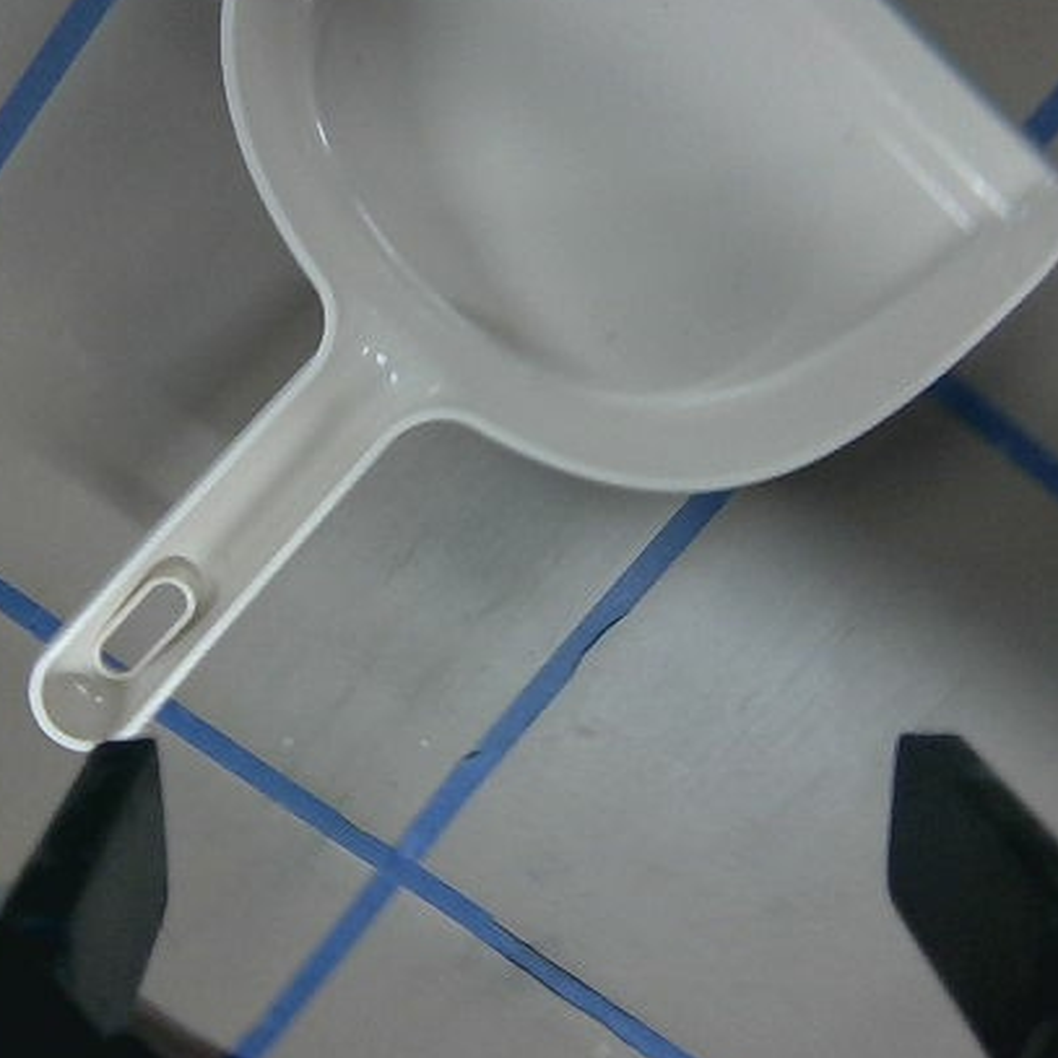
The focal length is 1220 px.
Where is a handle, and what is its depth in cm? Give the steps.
Location: (224, 539)
Opposite edges: (53, 733), (389, 354)
Apparent size = √((389 - 53)² + (733 - 354)²) = 506 px
True size ≈ 12.9 cm
Depth = focal length · true size / apparent size = 1220 · 12.9 / 506 = 31.1 cm
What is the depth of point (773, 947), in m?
0.428
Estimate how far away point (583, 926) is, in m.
0.429
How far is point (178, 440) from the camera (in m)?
0.387
